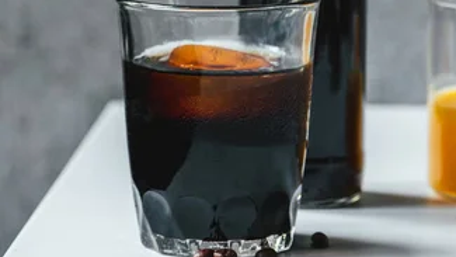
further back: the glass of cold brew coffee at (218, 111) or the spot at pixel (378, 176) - the spot at pixel (378, 176)
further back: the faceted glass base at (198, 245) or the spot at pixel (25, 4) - the spot at pixel (25, 4)
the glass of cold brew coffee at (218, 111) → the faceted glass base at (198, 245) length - 5.7 cm
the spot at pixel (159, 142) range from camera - 90.0 cm
